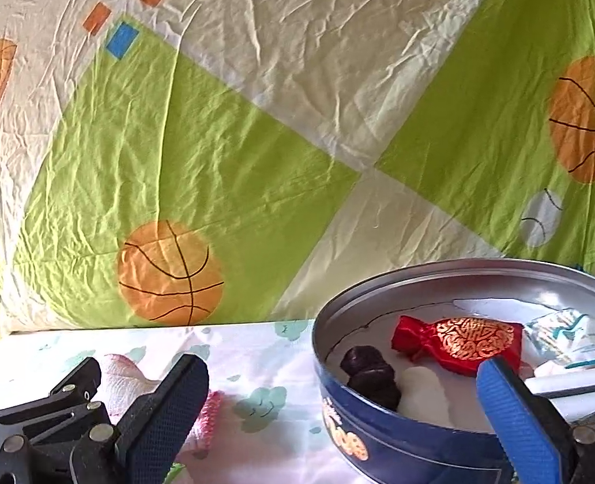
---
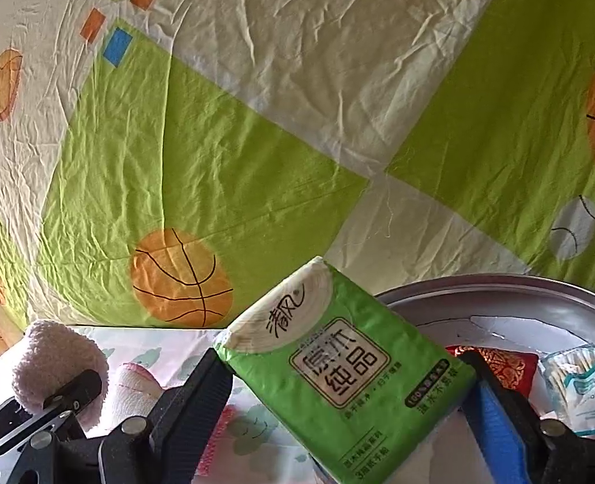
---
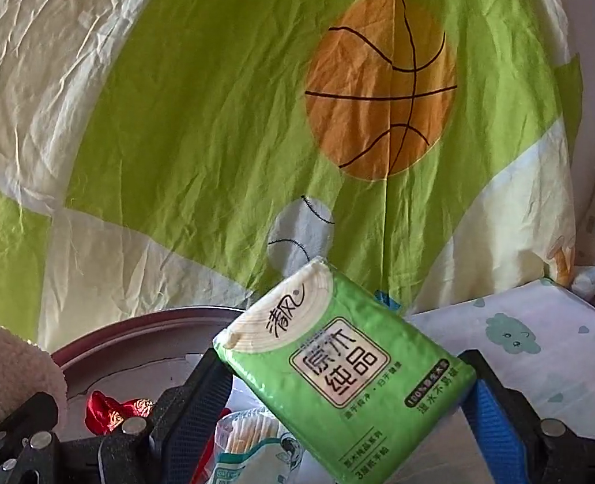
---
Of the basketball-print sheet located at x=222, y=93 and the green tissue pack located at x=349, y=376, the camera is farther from the basketball-print sheet.
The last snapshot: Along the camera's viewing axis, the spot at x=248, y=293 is 31.8 cm out.
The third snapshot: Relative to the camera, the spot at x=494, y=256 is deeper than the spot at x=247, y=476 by 19.2 cm.
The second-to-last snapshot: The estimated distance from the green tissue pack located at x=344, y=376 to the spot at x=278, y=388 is 1.8 cm.
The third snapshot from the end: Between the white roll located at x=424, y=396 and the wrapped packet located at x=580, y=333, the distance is 12.6 cm.
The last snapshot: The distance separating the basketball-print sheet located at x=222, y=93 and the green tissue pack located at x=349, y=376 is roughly 24.3 cm.
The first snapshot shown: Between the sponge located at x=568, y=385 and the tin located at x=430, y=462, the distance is 8.4 cm.
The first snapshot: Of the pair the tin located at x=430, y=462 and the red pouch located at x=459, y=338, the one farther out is the red pouch.
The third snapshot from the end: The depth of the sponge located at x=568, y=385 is 13.2 cm.
